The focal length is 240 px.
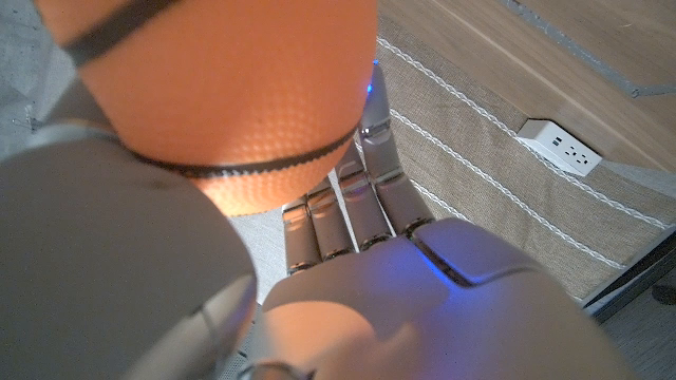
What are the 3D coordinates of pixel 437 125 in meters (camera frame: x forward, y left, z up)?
(0.525, -0.233, 0.144)

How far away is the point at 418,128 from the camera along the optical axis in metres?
0.536

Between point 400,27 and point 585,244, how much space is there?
58.2 cm

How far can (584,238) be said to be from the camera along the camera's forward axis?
0.507 m

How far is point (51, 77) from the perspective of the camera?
70.1 centimetres

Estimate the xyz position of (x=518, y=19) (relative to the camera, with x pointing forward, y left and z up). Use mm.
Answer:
(300, -235, 205)

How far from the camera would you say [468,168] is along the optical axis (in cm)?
52.9

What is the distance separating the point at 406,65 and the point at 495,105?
0.654 feet

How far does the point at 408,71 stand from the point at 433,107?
0.091 m

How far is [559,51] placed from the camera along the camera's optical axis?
0.296 meters

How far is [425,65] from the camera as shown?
505 millimetres

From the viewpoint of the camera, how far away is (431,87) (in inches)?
20.17

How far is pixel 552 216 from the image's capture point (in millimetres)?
511

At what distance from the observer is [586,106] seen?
1.115 ft

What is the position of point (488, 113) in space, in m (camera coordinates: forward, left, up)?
(0.494, -0.325, 0.158)

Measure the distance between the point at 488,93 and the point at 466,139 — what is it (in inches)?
3.60

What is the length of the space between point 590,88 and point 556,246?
355mm
